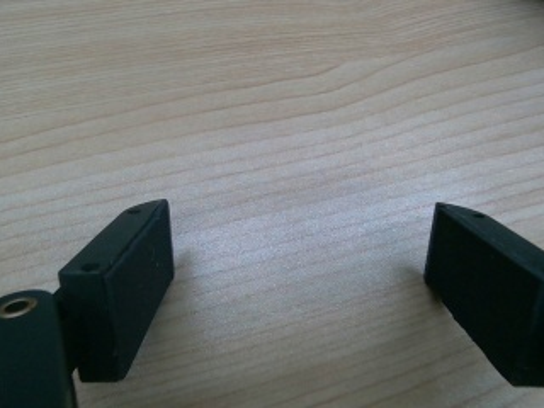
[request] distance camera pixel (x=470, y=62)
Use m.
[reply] From where the picture was taken, pixel (x=470, y=62) is about 0.151 metres away.
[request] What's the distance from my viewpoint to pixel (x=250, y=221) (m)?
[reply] The range from the camera to pixel (x=250, y=221) is 0.114 metres.
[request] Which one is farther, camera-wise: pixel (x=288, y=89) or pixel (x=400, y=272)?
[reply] In this photo, of pixel (x=288, y=89) and pixel (x=400, y=272), the more distant one is pixel (x=288, y=89).
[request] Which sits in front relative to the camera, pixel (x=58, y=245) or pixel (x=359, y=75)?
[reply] Between pixel (x=58, y=245) and pixel (x=359, y=75), the one closer to the camera is pixel (x=58, y=245).
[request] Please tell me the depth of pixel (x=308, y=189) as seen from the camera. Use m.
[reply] The distance between the lens and pixel (x=308, y=189) is 0.120 metres.
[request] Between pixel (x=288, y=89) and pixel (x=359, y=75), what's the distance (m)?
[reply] Taking depth into account, pixel (x=288, y=89) and pixel (x=359, y=75) are 0.030 metres apart.
